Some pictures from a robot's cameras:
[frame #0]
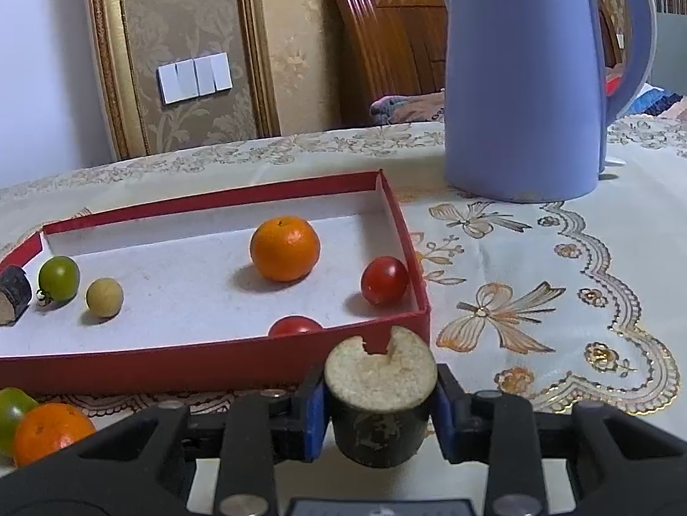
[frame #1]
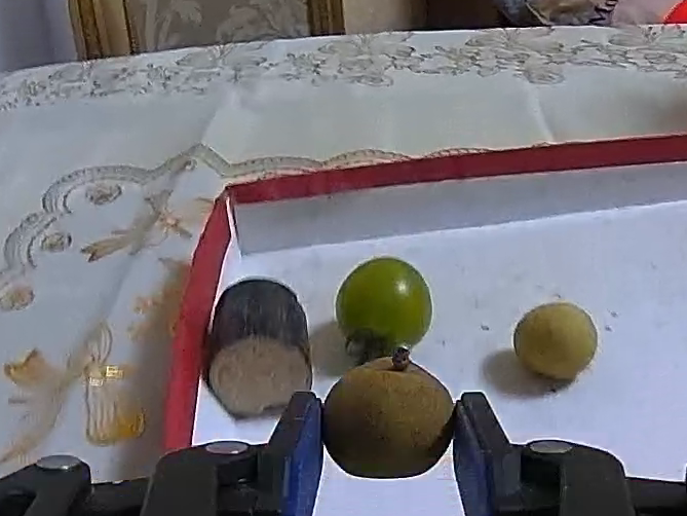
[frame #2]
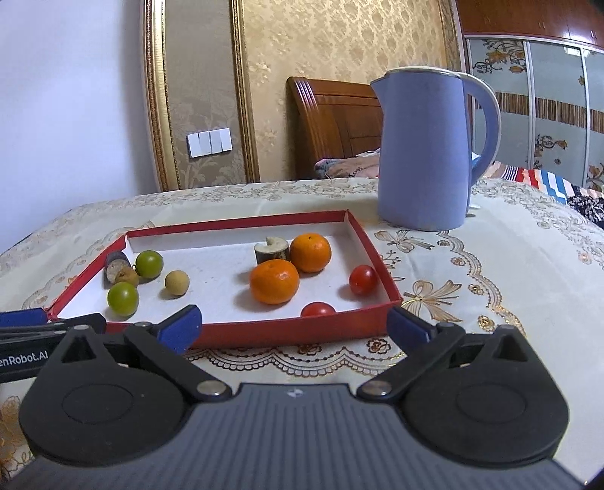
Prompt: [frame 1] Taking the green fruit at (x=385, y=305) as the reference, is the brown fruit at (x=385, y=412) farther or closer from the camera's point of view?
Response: Closer.

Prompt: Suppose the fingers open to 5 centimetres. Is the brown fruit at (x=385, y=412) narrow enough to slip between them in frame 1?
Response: Yes.

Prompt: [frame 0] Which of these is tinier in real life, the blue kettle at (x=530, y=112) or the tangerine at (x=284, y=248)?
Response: The tangerine.

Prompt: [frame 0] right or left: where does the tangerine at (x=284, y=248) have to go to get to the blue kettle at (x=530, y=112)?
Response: Right.

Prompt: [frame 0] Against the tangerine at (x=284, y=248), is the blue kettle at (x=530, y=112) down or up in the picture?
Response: Up.

